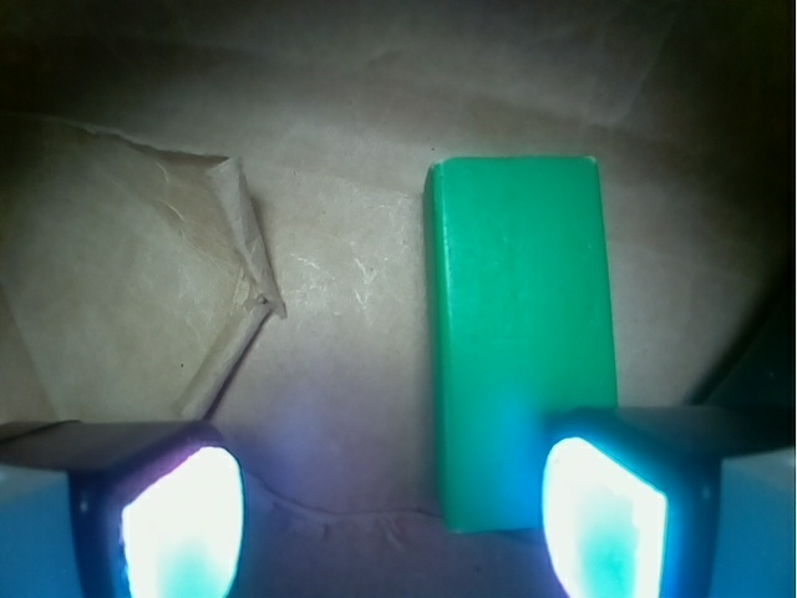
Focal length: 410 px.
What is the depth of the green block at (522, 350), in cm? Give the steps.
True size ~ 5.8 cm
Opposite edges: (513, 158), (531, 527)
Size in the image = sqrt((531 - 513)**2 + (527 - 158)**2) = 369 px
Depth = focal length * true size / size in the image = 410 * 5.8 / 369 = 6.4 cm
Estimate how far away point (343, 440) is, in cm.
7.2
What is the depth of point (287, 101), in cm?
7.6
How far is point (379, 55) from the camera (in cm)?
7.4
